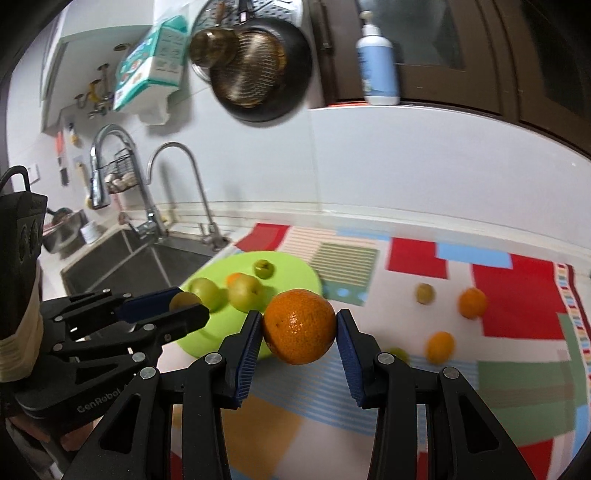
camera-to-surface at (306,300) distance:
0.112 metres
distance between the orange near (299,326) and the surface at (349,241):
0.327 metres
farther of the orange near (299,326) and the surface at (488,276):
the surface at (488,276)
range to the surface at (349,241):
0.411 metres
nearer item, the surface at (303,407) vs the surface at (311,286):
the surface at (303,407)
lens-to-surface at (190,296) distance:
0.156 metres
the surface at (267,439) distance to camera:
0.157 metres
